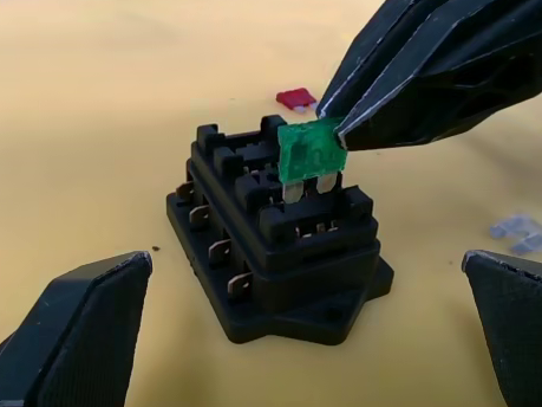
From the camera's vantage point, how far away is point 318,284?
4.76 inches

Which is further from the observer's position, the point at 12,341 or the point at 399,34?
the point at 399,34

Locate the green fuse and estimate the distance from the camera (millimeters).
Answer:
(309, 152), 104 millimeters

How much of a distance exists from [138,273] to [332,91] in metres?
0.059

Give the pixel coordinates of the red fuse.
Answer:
[296, 99]

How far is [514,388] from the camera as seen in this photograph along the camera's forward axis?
0.265ft

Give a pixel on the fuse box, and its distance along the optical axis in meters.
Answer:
(276, 243), 0.115 meters

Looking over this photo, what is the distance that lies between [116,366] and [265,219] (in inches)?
1.93

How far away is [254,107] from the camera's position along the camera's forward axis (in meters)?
0.242

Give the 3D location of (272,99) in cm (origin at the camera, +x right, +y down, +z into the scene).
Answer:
(0.1, -5.5, 25.0)

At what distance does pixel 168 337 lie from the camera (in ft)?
0.402

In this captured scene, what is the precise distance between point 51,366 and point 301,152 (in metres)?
0.066

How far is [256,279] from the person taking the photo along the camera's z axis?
11.7cm

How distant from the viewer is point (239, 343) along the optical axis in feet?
0.400

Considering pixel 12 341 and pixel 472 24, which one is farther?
pixel 472 24

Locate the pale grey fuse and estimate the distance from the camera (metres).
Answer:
(521, 227), 0.171 metres

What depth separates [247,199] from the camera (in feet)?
0.399

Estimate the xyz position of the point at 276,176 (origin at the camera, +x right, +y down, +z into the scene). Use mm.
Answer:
(2, -8, 134)

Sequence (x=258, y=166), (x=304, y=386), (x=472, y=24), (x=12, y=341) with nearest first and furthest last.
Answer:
(x=12, y=341)
(x=472, y=24)
(x=304, y=386)
(x=258, y=166)

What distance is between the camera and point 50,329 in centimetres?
6.4

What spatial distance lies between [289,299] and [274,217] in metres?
0.023
